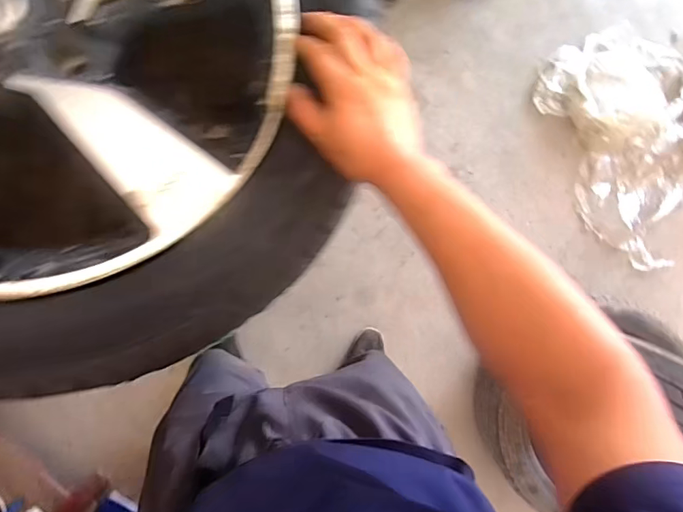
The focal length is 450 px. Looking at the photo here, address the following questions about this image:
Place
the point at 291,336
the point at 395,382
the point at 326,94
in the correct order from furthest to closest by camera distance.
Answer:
the point at 291,336, the point at 395,382, the point at 326,94

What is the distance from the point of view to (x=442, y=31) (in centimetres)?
133.7

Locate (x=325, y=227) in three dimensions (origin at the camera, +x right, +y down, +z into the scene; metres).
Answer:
(-0.013, -0.029, 0.464)

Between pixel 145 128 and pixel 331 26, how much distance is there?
0.603ft

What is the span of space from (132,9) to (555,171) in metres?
1.294

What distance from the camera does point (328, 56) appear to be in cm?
39.4

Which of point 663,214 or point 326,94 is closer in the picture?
point 326,94

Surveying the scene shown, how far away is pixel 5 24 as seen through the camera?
1.412 ft

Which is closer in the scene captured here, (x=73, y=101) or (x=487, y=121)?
(x=73, y=101)

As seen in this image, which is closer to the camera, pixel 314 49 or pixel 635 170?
pixel 314 49

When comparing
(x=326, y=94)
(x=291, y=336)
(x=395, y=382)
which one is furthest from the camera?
(x=291, y=336)

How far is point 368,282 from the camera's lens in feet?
4.449

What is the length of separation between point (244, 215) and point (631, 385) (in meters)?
0.330

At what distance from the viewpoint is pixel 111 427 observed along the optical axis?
4.303ft

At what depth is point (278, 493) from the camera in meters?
0.343

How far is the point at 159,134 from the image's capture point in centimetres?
42.1

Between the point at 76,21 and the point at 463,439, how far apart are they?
1.178 meters

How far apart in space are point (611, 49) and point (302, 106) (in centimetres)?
149.8

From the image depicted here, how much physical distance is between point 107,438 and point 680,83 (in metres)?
2.040

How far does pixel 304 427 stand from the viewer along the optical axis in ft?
1.784

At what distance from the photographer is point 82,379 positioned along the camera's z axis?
42.7 centimetres

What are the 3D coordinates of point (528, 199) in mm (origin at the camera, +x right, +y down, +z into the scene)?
(609, -184, 1397)

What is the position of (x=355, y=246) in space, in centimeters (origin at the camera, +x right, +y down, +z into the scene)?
(4.8, -3.0, 136.7)
